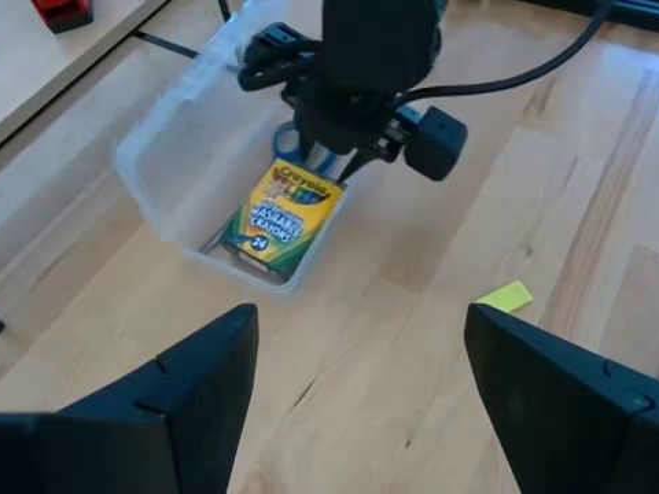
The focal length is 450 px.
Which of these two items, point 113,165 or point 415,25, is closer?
point 415,25

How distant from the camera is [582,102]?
495mm

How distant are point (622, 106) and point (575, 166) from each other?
10.6 centimetres

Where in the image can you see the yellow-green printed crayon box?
[283,206]

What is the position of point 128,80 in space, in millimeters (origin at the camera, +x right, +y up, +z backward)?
(-266, 220, -577)

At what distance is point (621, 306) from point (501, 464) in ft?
0.560

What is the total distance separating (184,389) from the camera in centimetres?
6.6

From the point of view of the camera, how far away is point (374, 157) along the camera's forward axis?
374 millimetres

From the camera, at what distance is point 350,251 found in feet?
1.390

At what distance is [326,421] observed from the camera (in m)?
0.350

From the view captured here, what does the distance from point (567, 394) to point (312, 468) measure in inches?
12.12

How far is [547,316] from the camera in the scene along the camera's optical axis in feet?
1.242

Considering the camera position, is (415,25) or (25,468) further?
(415,25)

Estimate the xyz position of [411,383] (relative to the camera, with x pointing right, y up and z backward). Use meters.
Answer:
(0.066, -0.111, -0.360)

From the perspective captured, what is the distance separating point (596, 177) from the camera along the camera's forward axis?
44.4cm

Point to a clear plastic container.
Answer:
[170, 151]

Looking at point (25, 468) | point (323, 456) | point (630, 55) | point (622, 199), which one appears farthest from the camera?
point (630, 55)

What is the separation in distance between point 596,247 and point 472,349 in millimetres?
371

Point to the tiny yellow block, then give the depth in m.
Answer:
[504,297], 0.387 m

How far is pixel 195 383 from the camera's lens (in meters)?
0.069
